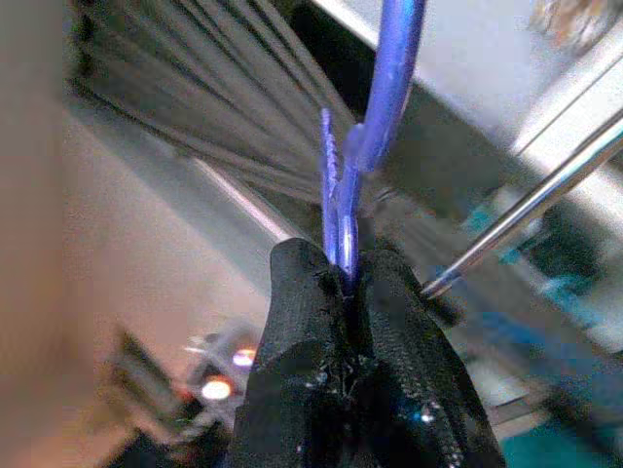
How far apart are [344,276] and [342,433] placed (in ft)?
0.10

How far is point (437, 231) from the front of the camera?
1.05 m

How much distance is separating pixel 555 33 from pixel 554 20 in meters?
0.03

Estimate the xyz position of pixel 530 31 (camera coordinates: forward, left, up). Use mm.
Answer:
(894, -504, 448)

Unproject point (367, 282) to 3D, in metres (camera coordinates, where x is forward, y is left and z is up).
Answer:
(0.075, -0.011, -0.011)

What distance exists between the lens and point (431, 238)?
1.07m

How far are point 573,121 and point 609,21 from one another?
303mm

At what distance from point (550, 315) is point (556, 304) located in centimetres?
3.1

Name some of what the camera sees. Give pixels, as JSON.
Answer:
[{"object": "purple hanger", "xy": [375, 116]}]

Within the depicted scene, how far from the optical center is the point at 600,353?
95.5cm

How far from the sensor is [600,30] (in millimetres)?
795

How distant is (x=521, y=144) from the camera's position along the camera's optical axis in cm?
72.5

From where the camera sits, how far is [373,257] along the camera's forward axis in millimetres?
85

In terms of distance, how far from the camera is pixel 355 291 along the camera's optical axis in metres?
0.08

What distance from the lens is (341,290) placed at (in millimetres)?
80
